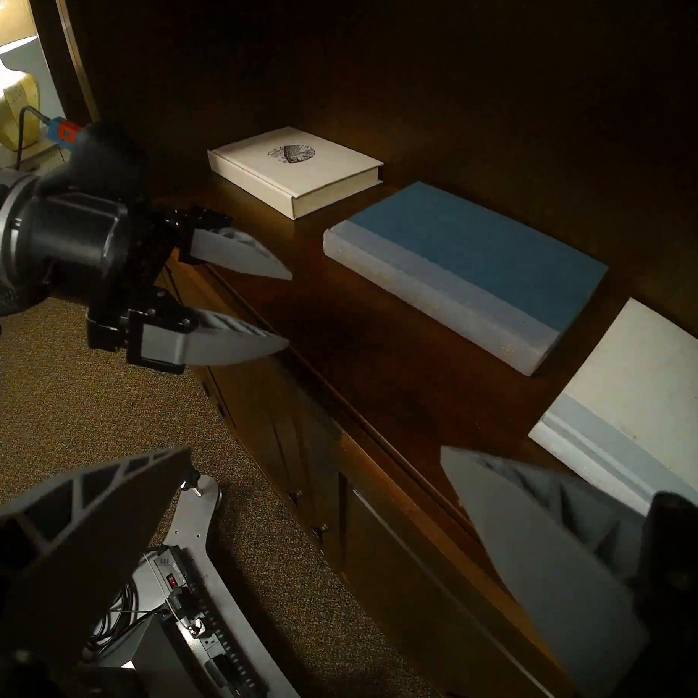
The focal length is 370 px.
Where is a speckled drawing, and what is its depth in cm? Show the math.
Location: (290, 154)
Edges: (269, 155), (315, 153)
Size in pixels = √((315 - 269)² + (155 - 153)²) = 46 px
Real size ≈ 6.9 cm
Distance = focal length × real size / size in pixels = 370 × 6.9 / 46 = 55.5 cm
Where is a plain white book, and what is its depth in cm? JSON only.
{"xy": [656, 414], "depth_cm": 23.3}
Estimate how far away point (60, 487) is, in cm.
7.0
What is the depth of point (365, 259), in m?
0.366
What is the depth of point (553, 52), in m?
0.263
